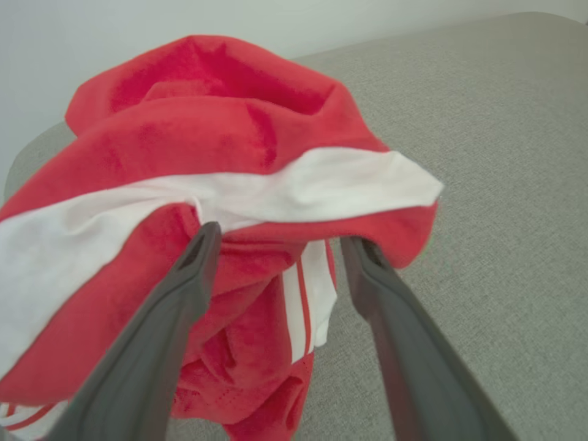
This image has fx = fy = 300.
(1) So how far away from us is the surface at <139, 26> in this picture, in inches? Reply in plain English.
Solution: The distance between the lens and the surface at <139, 26> is 14.6in.
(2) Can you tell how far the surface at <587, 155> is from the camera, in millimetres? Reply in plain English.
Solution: Relative to the camera, the surface at <587, 155> sits at a depth of 312mm.
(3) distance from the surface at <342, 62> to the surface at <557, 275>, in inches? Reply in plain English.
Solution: The distance separating the surface at <342, 62> and the surface at <557, 275> is roughly 11.9in.
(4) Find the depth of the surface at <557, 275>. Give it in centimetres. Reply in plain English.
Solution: The surface at <557, 275> lies at roughly 23.2cm from the camera.
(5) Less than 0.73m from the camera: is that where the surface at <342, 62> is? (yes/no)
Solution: Yes
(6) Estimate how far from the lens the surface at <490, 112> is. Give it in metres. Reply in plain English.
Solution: The camera is separated from the surface at <490, 112> by 0.337m.
